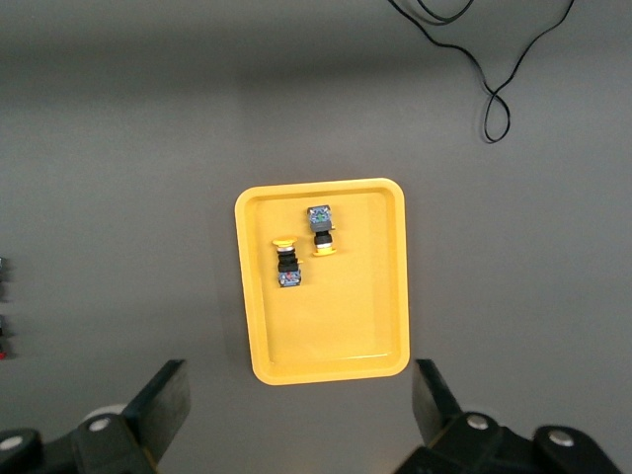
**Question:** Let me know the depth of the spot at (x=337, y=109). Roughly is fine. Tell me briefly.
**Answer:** Roughly 60 cm from the viewpoint.

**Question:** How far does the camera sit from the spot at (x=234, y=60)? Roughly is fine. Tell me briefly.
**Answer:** Close to 59 cm.

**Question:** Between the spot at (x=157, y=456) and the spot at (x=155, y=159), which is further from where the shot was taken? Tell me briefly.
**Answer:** The spot at (x=155, y=159), by depth.

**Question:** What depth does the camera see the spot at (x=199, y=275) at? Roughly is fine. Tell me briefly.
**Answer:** Depth: 64 cm.

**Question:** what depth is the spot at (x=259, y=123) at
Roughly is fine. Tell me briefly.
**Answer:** The camera is 61 cm from the spot at (x=259, y=123).

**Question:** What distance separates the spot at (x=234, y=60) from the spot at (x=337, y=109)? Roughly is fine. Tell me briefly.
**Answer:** Straight line: 18 cm.

